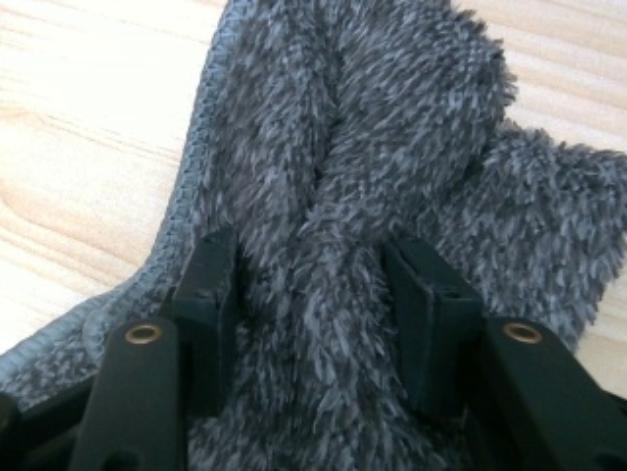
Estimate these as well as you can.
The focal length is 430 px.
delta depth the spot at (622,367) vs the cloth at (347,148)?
Approx. 0.026 metres.
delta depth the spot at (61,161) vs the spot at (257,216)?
Approx. 0.034 metres.
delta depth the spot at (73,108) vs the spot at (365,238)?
Approx. 0.039 metres.
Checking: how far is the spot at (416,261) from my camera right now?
Approx. 0.080 metres.
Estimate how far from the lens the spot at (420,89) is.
Approx. 0.089 metres.
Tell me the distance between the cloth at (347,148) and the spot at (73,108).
Approx. 0.090 metres.
